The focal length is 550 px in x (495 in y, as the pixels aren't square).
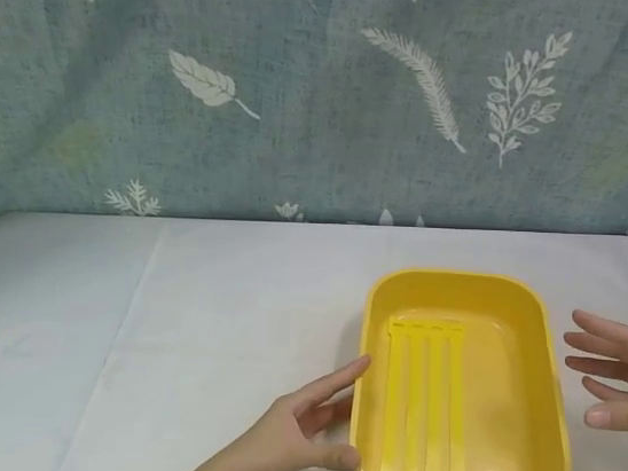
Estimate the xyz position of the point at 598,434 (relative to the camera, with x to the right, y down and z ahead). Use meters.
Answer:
(0.253, 0.196, 0.458)

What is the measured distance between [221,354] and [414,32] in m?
0.384

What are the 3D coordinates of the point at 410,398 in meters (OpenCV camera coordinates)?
(0.089, 0.167, 0.491)

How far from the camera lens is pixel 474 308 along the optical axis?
52.7 centimetres

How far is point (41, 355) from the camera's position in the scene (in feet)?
1.792

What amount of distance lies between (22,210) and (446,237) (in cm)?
53.0

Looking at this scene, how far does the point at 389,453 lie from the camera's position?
1.481 feet

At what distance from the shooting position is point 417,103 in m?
0.586

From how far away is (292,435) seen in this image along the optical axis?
0.402m

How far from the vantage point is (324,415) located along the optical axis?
0.460m

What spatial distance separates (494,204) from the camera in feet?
2.152

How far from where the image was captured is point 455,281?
524 mm

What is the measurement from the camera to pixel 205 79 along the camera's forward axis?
23.43 inches

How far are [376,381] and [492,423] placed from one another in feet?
0.367

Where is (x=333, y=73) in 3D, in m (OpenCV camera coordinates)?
(0.021, -0.169, 0.545)

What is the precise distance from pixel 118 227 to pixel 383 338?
1.196 ft
